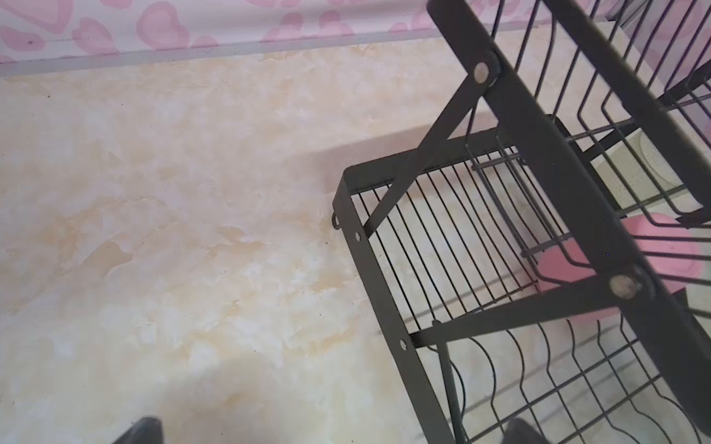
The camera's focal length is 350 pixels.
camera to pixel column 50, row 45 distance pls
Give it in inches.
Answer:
15 inches
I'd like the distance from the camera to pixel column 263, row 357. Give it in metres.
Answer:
0.31 metres
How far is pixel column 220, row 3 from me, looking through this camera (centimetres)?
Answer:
43 centimetres
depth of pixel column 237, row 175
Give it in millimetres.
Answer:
380 millimetres
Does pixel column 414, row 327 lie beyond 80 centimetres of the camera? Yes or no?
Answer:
no
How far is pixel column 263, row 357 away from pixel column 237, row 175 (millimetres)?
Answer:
181 millimetres
